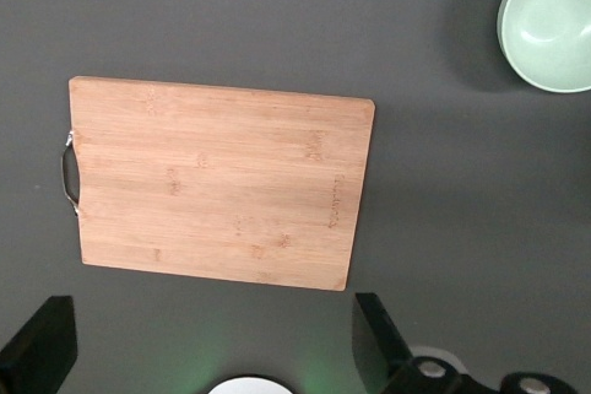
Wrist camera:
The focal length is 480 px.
need width of the wooden board
Reply in plain English.
Maybe 32.5 cm.
Camera-to-green bowl range? Reply in plain English.
Its depth is about 45.6 cm.
